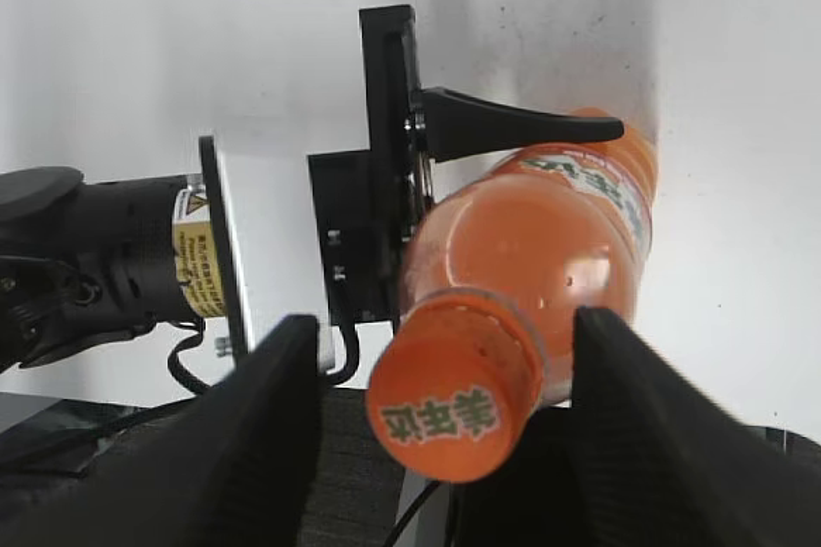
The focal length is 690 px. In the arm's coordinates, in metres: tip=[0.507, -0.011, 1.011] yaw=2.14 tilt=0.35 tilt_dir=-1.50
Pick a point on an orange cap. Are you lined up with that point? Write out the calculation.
Orange cap: at (455, 382)
Where the gripper would land: (457, 345)
Gap right in the image ≈ 0.001 m
Gap up in the image ≈ -0.006 m
Image right, in the arm's axes = (cos(yaw), sin(yaw)) = (cos(2.14), sin(2.14)) = (-0.539, 0.842)
Image up, in the arm's axes = (-sin(yaw), cos(yaw)) = (-0.842, -0.539)
Move = gap right × image right + gap up × image up = 0.001 × (-0.539, 0.842) + (-0.006) × (-0.842, -0.539) = (0.005, 0.004) m
Target = tip + move = (0.507, -0.011) + (0.005, 0.004) = (0.512, -0.007) m
Length of the move = √(0.005² + 0.004²) = 0.006 m
Lined up (within 0.02 m)? 0.006 < 0.02, so yes
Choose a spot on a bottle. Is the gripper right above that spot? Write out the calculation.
Bottle: at (542, 240)
Where the gripper would land: (457, 345)
Gap right in the image ≈ 0.009 m
Gap up in the image ≈ 0.010 m
Image right, in the arm's axes = (cos(yaw), sin(yaw)) = (cos(2.14), sin(2.14)) = (-0.539, 0.842)
Image up, in the arm's axes = (-sin(yaw), cos(yaw)) = (-0.842, -0.539)
Move = gap right × image right + gap up × image up = 0.009 × (-0.539, 0.842) + 0.010 × (-0.842, -0.539) = (-0.013, 0.002) m
Target = tip + move = (0.507, -0.011) + (-0.013, 0.002) = (0.494, -0.009) m
Length of the move = √((-0.013)² + 0.002²) = 0.013 m
Lined up (within 0.02 m)? 0.013 < 0.02, so yes
